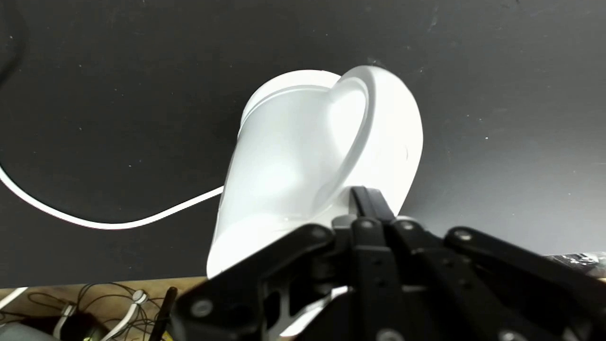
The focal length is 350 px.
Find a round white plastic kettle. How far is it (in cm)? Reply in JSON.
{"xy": [331, 133], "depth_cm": 22.3}
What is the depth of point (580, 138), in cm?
35.5
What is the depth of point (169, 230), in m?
0.460
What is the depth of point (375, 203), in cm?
14.9
